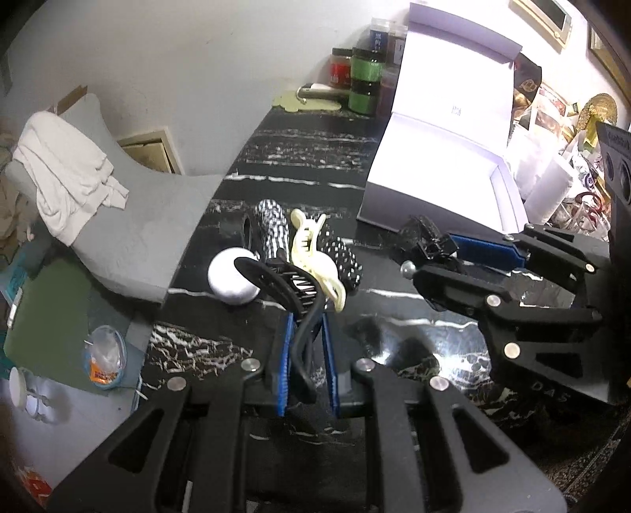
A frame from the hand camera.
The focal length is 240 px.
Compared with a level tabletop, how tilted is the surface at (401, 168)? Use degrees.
0
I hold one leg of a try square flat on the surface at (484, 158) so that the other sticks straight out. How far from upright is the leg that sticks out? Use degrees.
89
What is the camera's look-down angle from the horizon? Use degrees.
56
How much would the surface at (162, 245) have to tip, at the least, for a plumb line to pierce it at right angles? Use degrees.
4
